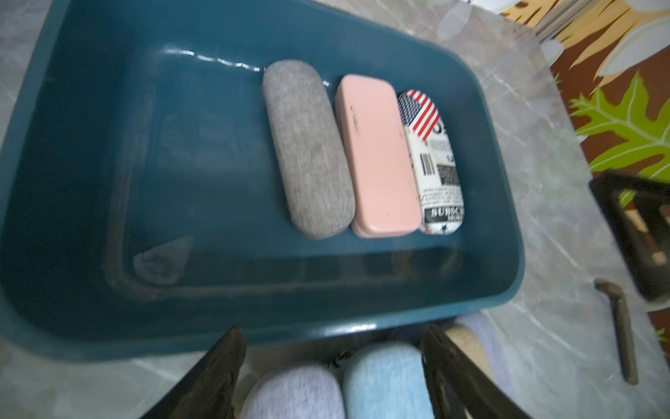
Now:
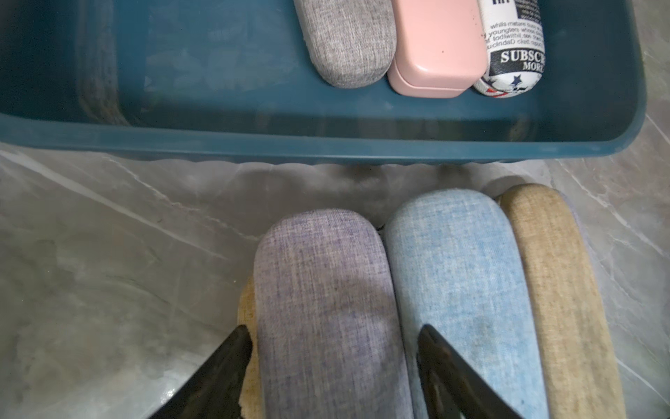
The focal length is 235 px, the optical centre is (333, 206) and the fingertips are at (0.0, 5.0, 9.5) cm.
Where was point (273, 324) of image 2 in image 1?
out of view
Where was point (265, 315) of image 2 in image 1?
out of view
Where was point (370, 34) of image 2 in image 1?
[335, 208]
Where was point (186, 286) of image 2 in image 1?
out of view
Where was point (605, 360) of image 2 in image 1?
out of view
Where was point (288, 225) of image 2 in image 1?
[268, 389]
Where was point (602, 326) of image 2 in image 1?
out of view
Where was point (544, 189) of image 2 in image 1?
[460, 331]
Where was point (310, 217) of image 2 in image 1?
[285, 379]
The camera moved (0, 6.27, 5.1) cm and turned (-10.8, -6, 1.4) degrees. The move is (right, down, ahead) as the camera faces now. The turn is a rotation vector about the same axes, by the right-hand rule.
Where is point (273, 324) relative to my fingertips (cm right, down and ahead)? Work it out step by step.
Match in image 1: out of view, so can't triangulate
Estimated depth ~ 8.8 cm
Right of the camera ~ -2.2 cm
Down from the camera ~ 4.1 cm
Offset = (right, down, depth) - fingertips = (-2.2, 4.1, 8.8) - (0.0, 5.0, 9.5) = (-2.2, -0.9, -0.7) cm
Between the fingers? maybe
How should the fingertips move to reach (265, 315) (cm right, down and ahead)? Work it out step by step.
Match in image 1: out of view, so can't triangulate
Estimated depth ~ 8.9 cm
Right of the camera ~ -2.6 cm
Down from the camera ~ 3.9 cm
Offset = (right, down, depth) - fingertips = (-2.6, 3.9, 8.9) - (0.0, 5.0, 9.5) = (-2.6, -1.1, -0.6) cm
Between the fingers? maybe
